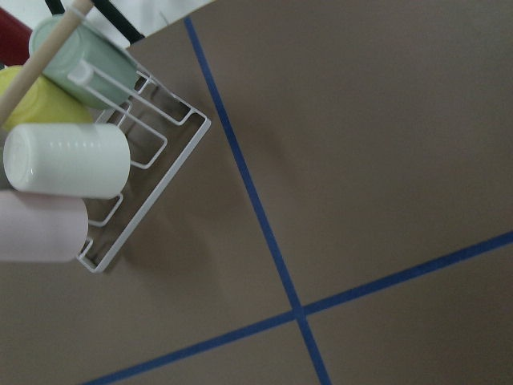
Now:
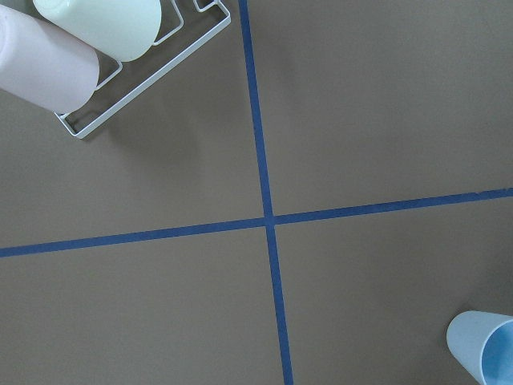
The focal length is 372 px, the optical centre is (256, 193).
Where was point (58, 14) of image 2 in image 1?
[27, 182]
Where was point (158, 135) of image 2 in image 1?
[169, 249]
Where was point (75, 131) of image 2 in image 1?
[95, 266]
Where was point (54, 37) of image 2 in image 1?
[33, 202]
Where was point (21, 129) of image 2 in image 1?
[52, 276]
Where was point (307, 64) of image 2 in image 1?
[295, 137]
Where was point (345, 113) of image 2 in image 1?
[348, 174]
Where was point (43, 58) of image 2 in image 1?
[26, 225]
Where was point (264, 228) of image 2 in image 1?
[295, 322]
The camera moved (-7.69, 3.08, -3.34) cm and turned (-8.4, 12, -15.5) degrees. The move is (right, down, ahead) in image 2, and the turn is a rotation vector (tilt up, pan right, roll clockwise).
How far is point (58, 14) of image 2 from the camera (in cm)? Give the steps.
In image 1: (27, 182)
Lens distortion: small
With the camera's turn undone = (27, 182) rotated by (8.4, -12, 15.5) degrees = (-85, 34)
Parallax in x = -85 - 58 = -143 px
Pixels from centre = -85 - 256 = -341 px
Depth = (focal length * move right - pixels from centre * move ahead) / parallax = (372 * (-7.69) - (-341) * (-3.34)) / (-143) = (-2860.68 - 1138.94) / (-143) = -3999.62 / (-143) = 28.0 cm
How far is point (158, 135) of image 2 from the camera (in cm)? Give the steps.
In image 1: (169, 249)
Lens distortion: small
With the camera's turn undone = (169, 249) rotated by (8.4, -12, 15.5) degrees = (78, 159)
Parallax in x = 78 - 158 = -80 px
Pixels from centre = 78 - 256 = -178 px
Depth = (focal length * move right - pixels from centre * move ahead) / parallax = (372 * (-7.69) - (-178) * (-3.34)) / (-80) = (-2860.68 - 594.52) / (-80) = -3455.2 / (-80) = 43.2 cm
